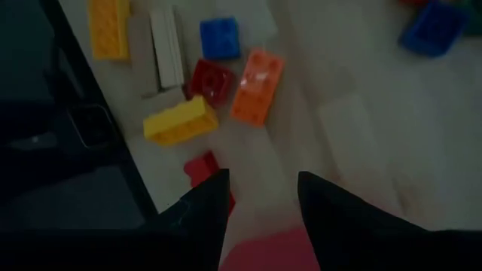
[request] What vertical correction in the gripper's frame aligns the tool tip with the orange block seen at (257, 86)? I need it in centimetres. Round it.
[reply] It's 2 centimetres up in the gripper's frame.
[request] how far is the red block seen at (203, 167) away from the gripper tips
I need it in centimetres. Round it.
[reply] Distance is 13 centimetres.
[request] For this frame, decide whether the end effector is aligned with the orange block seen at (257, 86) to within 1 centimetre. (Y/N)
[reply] N
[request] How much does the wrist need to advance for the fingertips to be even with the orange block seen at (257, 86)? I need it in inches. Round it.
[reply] Still 5 inches.
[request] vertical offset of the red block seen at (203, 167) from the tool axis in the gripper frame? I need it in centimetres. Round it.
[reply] It's 5 centimetres down.
